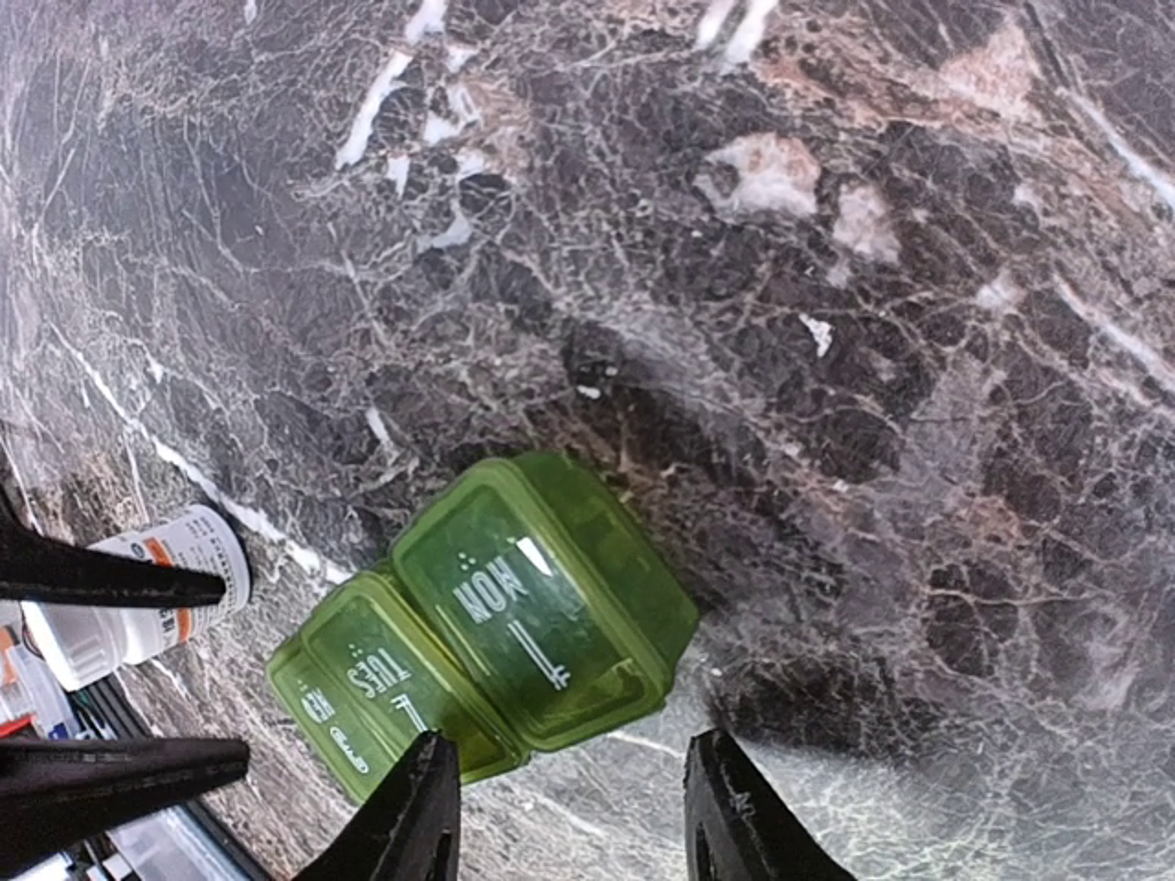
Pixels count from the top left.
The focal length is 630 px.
**Question:** Give the true size of the lid located at <496, 577> along its longest axis. Report lengths in cm. Write numbers in words.
**Answer:** four centimetres

**Question:** Can you see whether the white bottle located at <83, 641> or the lid located at <496, 577> is farther from the camera?
**Answer:** the white bottle

